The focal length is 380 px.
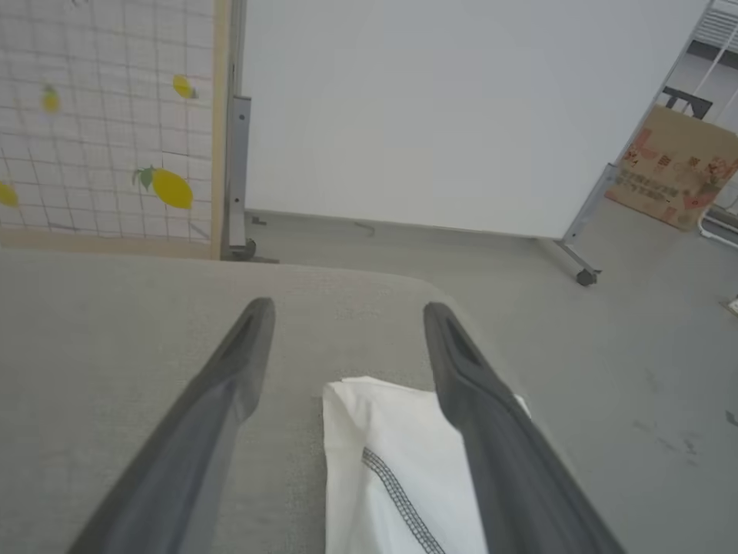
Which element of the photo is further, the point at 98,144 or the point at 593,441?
the point at 593,441

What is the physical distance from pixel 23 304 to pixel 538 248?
59.29 inches

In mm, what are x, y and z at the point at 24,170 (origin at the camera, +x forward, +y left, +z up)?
(683, 689, 215)

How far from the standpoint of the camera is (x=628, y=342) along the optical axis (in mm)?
1103

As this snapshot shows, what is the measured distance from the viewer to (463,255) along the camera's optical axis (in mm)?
1294

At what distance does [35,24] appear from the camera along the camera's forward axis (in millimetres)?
556

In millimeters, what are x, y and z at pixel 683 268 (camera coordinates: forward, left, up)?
(1638, -1288, 36)

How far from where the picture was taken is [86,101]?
2.110 ft

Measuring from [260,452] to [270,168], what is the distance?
0.879 meters

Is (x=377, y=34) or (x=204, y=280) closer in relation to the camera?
(x=204, y=280)

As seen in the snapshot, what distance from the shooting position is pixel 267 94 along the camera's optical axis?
88.2 centimetres

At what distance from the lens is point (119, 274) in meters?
0.330

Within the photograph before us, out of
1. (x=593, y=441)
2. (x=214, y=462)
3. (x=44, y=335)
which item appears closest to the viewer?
(x=214, y=462)

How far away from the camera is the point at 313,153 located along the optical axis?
998mm

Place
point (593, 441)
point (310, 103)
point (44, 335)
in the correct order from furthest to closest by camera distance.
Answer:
point (310, 103) → point (593, 441) → point (44, 335)

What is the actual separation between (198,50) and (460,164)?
74.9 centimetres

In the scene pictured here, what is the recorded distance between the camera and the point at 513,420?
0.072 m

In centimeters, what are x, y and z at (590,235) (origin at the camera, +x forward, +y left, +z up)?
(169.4, -94.4, 17.5)

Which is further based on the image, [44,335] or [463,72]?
[463,72]

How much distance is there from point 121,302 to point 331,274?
217 millimetres

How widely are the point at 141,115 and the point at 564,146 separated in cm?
113.3

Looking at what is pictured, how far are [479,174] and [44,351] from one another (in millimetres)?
1133

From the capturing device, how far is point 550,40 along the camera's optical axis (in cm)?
97.2
